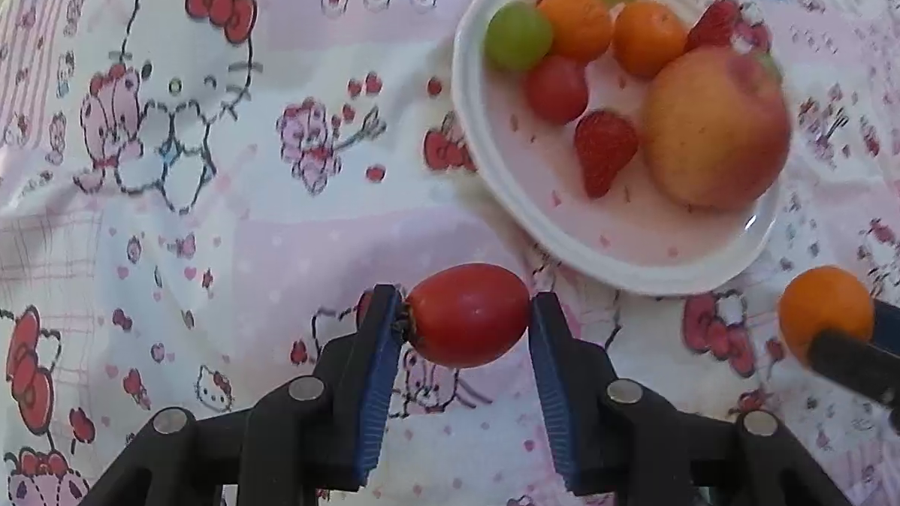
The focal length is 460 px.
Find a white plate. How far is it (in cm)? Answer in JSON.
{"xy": [638, 241], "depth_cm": 21.3}
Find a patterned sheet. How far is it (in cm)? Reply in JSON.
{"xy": [207, 133], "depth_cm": 19.4}
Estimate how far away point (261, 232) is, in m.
0.170
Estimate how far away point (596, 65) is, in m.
0.251
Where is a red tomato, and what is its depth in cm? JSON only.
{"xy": [470, 312], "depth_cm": 10.9}
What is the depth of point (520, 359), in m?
0.183
